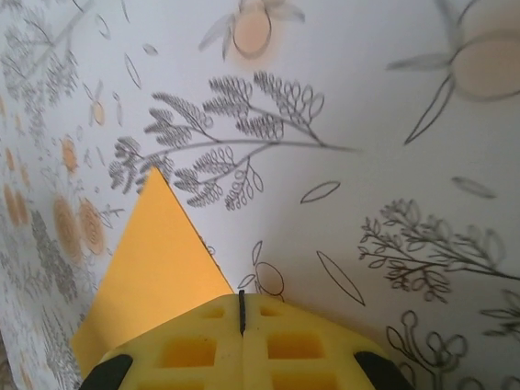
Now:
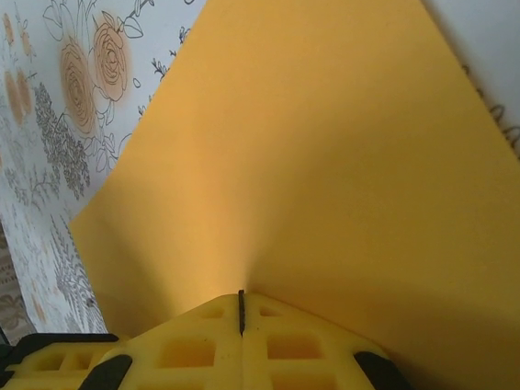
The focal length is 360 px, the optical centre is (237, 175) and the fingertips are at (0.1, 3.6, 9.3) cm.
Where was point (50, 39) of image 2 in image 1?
[45, 187]
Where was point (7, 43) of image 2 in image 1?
[8, 167]
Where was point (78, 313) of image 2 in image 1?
out of view
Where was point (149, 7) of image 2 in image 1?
[115, 216]
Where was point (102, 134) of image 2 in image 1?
[86, 269]
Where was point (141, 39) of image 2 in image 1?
[111, 229]
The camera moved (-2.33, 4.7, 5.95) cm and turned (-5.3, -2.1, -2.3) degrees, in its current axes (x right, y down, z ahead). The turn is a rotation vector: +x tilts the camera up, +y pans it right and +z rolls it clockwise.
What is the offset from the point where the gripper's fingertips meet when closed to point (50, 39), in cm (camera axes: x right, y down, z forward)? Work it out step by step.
Match in image 1: (45, 187)
Lens distortion: small
With the camera's turn undone = (45, 187) rotated by (5.3, 2.1, 2.3) degrees = (62, 146)
Shift in y = 146 - 39 = 107 px
Pixels from centre = 146 - 175 = -29 px
Depth = (focal length × move down - pixels from centre × move ahead) / shift = (360 × 4.7 - (-29) × 5.95) / 107 = (1692 - (-172.55)) / 107 = 1864.55 / 107 = 17.4 cm
Right of the camera ≈ -9.2 cm
Down from the camera ≈ -6.7 cm
From the fingertips = (right, down, depth) - fingertips = (-9.2, -6.7, 17.4) - (0.1, 3.6, 9.3) = (-9.3, -10.3, 8.1) cm
Would closing now pinch that exact spot? no
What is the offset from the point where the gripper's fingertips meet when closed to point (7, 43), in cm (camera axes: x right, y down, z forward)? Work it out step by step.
Match in image 1: (8, 167)
Lens distortion: small
With the camera's turn undone = (8, 167) rotated by (5.3, 2.1, 2.3) degrees = (26, 125)
Shift in y = 125 - 43 = 82 px
Pixels from centre = 125 - 175 = -50 px
Depth = (focal length × move down - pixels from centre × move ahead) / shift = (360 × 4.7 - (-50) × 5.95) / 82 = (1692 - (-297.5)) / 82 = 1989.5 / 82 = 24.3 cm
Right of the camera ≈ -15.8 cm
Down from the camera ≈ -9.0 cm
From the fingertips = (right, down, depth) - fingertips = (-15.8, -9.0, 24.3) - (0.1, 3.6, 9.3) = (-15.9, -12.6, 15.0) cm
Would closing now pinch that exact spot? no
